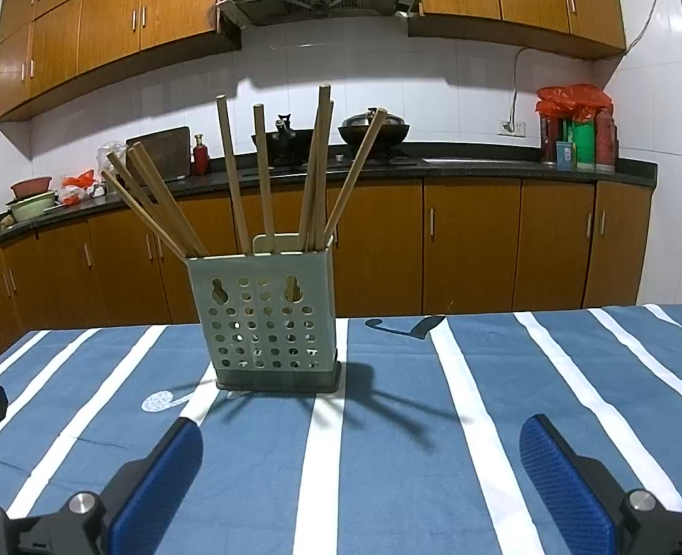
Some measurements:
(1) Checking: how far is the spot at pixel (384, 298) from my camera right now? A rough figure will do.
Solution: Roughly 163 centimeters.
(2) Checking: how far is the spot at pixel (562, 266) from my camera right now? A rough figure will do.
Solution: Roughly 154 centimeters.
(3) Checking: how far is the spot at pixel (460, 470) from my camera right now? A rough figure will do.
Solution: Roughly 26 centimeters.
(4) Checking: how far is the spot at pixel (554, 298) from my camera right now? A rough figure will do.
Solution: Roughly 160 centimeters.
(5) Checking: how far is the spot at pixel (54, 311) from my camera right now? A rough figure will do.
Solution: Roughly 167 centimeters.
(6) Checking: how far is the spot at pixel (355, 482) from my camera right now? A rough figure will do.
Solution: Roughly 26 centimeters.
